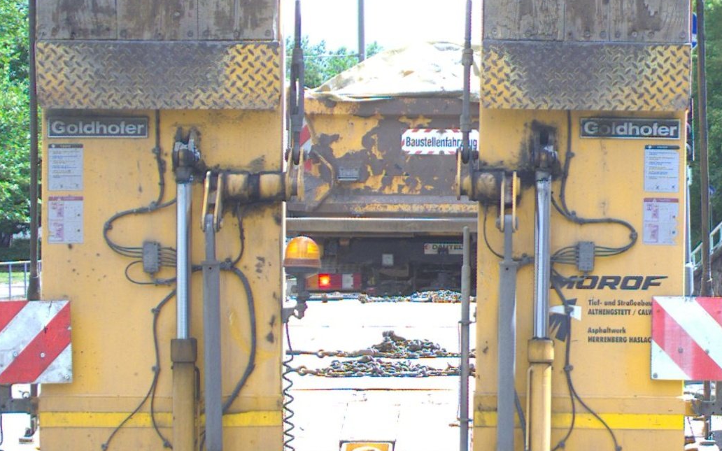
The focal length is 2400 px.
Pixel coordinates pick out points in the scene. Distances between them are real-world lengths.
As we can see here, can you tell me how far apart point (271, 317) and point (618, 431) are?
49.2 inches

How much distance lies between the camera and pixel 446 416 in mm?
9098

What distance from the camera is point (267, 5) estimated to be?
26.7ft

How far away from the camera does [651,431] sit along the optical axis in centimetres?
816

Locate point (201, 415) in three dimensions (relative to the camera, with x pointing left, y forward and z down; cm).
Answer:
(54, 815, 64)

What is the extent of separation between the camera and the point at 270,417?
27.1ft

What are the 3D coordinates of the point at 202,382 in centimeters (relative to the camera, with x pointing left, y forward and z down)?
(54, 815, 53)

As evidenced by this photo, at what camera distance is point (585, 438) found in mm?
8239

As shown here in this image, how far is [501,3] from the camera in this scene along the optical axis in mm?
8105

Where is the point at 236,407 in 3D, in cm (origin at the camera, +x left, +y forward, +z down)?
(42, 816, 62)

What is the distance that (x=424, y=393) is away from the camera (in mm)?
9984

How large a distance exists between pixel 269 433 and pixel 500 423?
2.62 feet

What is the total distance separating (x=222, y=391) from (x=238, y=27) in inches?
48.8

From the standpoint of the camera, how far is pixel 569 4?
26.6 ft

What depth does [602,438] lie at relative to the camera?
8177 millimetres
